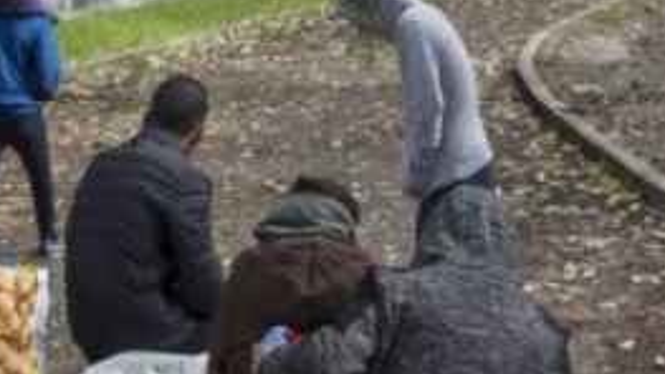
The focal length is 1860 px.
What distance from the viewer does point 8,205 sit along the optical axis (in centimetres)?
1083

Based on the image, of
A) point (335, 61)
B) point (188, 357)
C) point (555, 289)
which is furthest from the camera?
point (335, 61)

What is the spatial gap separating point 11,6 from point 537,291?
2.75 m

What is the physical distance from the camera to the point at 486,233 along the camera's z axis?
4.47m

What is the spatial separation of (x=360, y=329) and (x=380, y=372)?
5.0 inches

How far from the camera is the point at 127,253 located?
6051 mm

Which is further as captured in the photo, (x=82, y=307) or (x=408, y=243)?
(x=408, y=243)

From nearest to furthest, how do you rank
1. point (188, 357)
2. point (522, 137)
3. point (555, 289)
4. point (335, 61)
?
point (188, 357), point (555, 289), point (522, 137), point (335, 61)

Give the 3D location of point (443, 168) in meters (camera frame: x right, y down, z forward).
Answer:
(0.40, -0.07, 6.76)

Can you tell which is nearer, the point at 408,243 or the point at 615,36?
the point at 408,243

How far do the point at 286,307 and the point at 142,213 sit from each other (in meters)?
1.25

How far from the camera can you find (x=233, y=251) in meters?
9.51

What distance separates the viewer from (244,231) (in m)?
9.99

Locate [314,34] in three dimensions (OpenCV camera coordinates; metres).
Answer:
(-0.20, -1.72, 20.97)

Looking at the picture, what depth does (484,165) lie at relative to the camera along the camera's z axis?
22.4 ft

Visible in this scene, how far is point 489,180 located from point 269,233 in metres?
2.08

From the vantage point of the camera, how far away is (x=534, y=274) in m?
8.94

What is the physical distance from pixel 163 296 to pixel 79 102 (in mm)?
9203

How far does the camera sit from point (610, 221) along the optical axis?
10.2 m

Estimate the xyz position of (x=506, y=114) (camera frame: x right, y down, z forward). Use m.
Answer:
(1.32, -0.55, 14.29)

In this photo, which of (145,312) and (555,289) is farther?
(555,289)

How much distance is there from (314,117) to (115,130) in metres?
1.60

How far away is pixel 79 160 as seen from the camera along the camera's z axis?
1236cm
